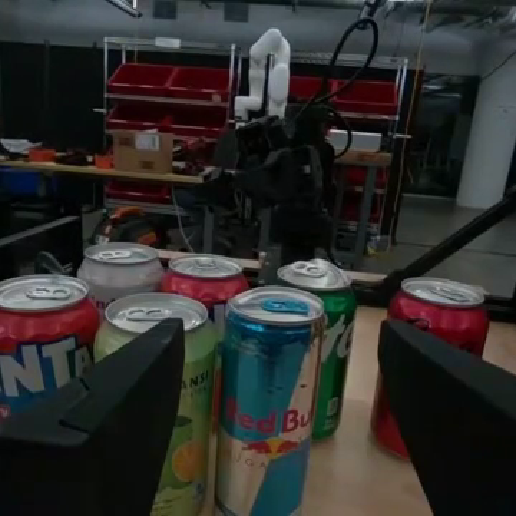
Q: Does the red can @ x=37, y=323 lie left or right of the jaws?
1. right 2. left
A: 2.
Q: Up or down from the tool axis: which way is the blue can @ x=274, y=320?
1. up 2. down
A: 2.
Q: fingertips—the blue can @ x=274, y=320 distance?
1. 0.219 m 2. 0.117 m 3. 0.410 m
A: 2.
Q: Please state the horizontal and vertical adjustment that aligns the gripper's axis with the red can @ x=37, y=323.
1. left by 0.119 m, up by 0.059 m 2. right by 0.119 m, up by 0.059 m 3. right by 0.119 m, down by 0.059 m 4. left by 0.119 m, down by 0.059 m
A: 4.
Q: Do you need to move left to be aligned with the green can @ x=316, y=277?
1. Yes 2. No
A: 2.
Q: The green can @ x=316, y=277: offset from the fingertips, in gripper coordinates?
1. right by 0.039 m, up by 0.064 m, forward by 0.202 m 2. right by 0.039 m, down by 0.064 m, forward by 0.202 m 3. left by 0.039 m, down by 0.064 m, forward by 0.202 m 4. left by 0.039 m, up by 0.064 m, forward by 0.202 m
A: 2.
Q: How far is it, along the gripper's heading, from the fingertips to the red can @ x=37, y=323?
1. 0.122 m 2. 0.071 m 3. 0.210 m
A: 1.
